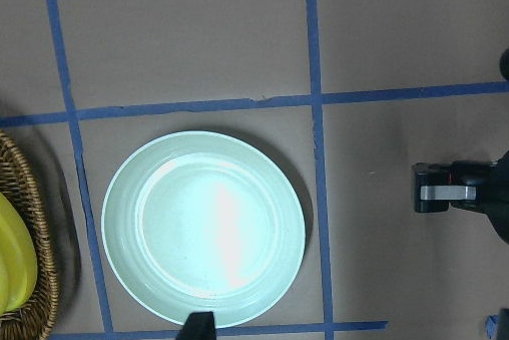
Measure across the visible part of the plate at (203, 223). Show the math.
True size ≈ 19.7 cm
Opposite edges: (101, 220), (304, 235)
Size in the image = √((304 - 101)² + (235 - 220)²) = 204 px
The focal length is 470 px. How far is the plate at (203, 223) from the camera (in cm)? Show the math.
Depth = focal length · true size / size in the image = 470 · 19.7 / 204 = 45.4 cm
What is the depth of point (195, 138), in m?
0.436
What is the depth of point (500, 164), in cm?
28.5
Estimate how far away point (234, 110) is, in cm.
44.6
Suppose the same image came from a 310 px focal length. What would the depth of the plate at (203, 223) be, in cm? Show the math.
Depth = focal length · true size / size in the image = 310 · 19.7 / 204 = 29.9 cm
